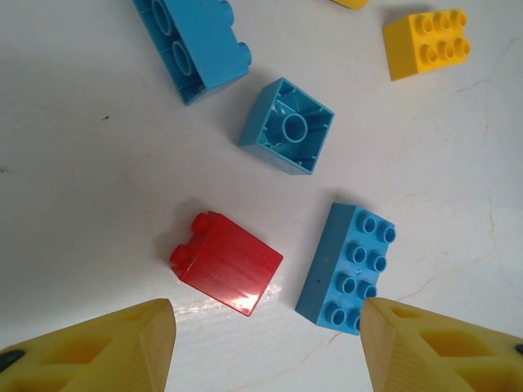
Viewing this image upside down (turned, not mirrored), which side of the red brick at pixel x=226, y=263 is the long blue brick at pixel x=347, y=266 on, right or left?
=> Left
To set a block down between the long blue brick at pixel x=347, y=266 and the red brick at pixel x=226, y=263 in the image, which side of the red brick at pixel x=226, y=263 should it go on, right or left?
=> Right
